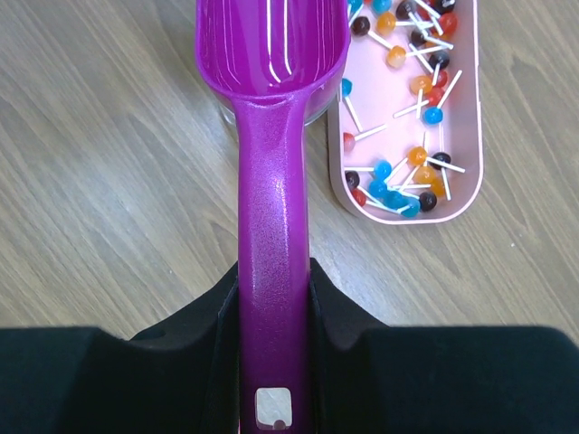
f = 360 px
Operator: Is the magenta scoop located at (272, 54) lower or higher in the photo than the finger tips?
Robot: Higher.
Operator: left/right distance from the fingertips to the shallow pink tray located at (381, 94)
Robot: Right 0.077 metres.
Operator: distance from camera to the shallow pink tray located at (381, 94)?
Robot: About 0.276 metres.
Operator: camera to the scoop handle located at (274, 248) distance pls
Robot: About 0.108 metres.
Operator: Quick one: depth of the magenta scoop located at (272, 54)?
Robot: About 0.152 metres.
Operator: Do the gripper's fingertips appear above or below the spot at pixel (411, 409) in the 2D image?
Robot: Above.
